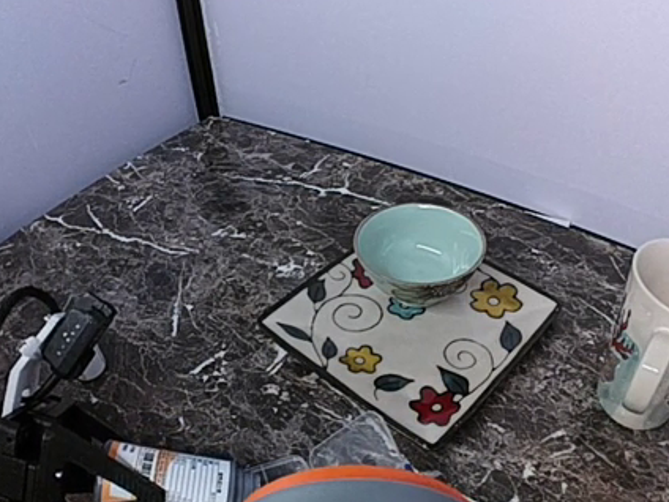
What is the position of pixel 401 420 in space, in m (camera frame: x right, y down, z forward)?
(0.052, 0.131, 0.403)

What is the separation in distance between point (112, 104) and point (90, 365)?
0.511 m

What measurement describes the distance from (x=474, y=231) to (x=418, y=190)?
0.669 ft

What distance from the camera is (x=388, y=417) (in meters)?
0.406

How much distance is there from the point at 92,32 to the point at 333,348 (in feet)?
2.058

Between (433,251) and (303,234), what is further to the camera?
(303,234)

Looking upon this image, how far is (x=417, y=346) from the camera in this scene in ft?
1.540

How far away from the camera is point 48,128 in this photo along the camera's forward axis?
2.408ft

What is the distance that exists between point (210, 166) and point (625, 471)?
661mm

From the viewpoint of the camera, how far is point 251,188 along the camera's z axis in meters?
0.718

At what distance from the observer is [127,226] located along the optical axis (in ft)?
2.214

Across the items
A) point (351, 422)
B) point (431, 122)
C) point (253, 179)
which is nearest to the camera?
point (351, 422)

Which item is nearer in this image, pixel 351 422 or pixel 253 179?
pixel 351 422

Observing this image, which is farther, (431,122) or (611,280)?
(431,122)

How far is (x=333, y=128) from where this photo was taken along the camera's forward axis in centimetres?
81.2

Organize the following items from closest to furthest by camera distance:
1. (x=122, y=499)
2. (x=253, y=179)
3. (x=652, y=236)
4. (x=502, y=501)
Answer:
1. (x=122, y=499)
2. (x=502, y=501)
3. (x=652, y=236)
4. (x=253, y=179)

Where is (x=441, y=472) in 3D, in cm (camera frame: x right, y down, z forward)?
(8.0, 16.7, 37.8)

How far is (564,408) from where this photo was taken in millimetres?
411

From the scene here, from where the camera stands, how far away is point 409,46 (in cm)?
65.5

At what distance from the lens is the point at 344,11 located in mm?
686

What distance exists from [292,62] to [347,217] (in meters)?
0.296

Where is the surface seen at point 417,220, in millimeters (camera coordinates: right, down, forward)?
(81, -30, 527)

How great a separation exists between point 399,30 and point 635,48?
294mm
